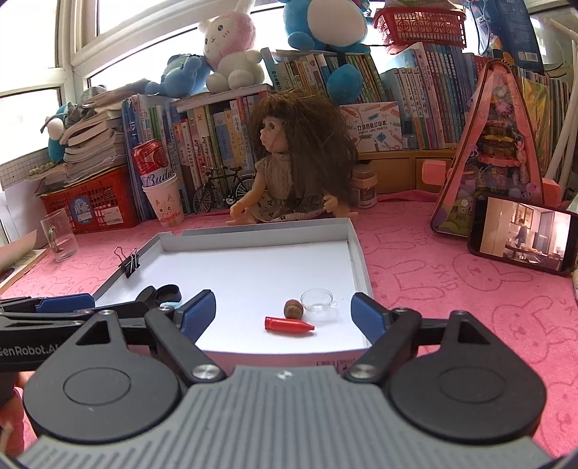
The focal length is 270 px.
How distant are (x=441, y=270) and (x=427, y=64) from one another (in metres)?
0.42

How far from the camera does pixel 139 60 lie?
63.5 centimetres

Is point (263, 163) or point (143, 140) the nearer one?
point (263, 163)

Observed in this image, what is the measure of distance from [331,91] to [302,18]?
178 mm

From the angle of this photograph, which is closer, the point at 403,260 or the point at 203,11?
the point at 403,260

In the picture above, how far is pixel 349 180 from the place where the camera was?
0.44 metres

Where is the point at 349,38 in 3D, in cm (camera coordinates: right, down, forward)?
(14.0, -41.8, 46.9)

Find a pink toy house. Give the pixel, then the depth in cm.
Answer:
[497,152], 25.8 cm

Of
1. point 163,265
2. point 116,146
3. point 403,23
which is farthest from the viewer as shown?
point 116,146

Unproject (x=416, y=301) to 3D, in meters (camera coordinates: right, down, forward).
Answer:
(0.129, 0.071, 0.238)

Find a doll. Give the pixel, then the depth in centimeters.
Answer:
[294,162], 41.1 centimeters

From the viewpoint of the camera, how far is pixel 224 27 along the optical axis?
48.3 centimetres

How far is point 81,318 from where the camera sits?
0.11 m

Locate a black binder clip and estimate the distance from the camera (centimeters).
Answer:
(129, 262), 32.2 centimeters

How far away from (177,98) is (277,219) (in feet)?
1.28

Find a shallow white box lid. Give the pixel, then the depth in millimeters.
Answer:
(357, 248), 290 millimeters

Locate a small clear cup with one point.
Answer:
(318, 300)

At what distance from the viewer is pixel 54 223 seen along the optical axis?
421mm

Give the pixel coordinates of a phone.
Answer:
[521, 235]

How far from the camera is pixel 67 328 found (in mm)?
89

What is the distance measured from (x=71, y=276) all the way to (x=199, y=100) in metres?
0.43

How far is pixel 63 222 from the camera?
44.3 centimetres

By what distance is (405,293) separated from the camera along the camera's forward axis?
0.827ft
